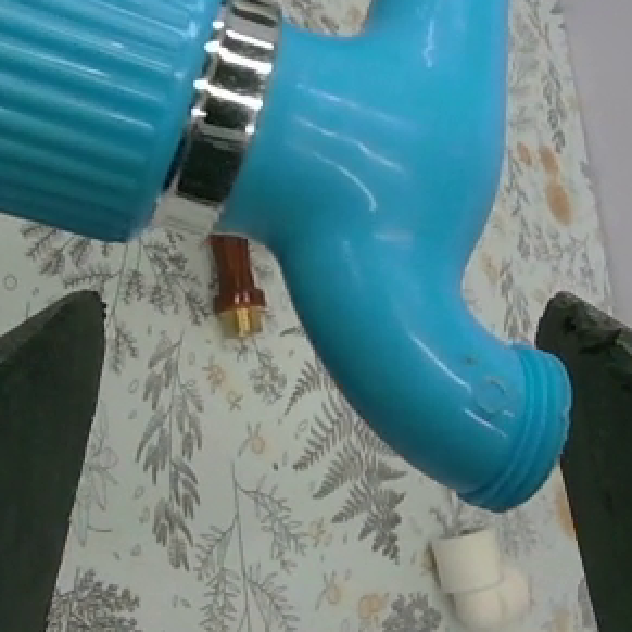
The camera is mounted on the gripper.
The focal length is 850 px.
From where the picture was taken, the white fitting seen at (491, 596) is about forty-seven centimetres away.
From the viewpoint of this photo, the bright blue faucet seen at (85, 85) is nine centimetres away.
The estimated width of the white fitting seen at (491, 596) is four centimetres.
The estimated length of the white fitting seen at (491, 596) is six centimetres.
